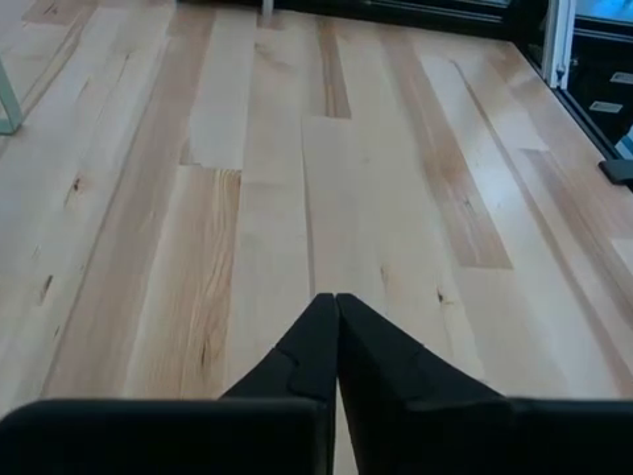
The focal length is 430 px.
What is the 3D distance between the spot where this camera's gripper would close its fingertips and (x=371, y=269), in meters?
0.163

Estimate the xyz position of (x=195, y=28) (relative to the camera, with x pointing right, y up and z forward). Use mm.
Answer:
(-130, 224, 452)

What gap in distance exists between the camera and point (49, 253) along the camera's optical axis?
0.237 m

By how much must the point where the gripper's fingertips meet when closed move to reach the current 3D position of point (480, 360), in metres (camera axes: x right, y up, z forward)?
(0.086, -0.049, 0.131)

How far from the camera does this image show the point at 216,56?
1.376 feet

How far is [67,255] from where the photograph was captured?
23.8 cm

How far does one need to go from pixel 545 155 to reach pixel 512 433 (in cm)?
41.7

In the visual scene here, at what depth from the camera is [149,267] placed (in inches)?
9.57

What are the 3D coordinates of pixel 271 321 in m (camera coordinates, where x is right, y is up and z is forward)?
(-0.025, -0.046, 0.234)

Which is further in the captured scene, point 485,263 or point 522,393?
point 485,263

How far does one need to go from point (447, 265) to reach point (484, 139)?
0.171 m

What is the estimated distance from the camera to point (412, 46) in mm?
508

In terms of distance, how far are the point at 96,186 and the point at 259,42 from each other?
0.262 meters

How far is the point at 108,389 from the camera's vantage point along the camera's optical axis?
0.637 ft

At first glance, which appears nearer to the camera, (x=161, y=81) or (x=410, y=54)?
(x=161, y=81)

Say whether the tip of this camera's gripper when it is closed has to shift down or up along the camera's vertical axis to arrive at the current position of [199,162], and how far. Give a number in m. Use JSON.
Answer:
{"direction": "up", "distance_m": 0.075}

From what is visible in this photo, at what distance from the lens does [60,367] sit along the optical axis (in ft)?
0.646

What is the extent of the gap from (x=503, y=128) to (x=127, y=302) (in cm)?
36.6

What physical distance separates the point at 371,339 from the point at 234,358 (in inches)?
6.02

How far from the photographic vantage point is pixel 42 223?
250 mm

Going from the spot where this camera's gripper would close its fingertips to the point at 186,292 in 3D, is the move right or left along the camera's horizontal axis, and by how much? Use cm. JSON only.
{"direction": "left", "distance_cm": 7.8}

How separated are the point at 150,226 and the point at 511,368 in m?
0.227

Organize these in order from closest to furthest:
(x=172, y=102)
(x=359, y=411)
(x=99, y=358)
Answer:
(x=359, y=411)
(x=99, y=358)
(x=172, y=102)

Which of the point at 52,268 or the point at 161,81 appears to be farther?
the point at 161,81

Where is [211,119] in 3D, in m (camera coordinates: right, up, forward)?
(-0.086, 0.097, 0.347)

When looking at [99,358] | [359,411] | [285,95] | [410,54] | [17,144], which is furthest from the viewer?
[410,54]

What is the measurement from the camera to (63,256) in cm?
23.8
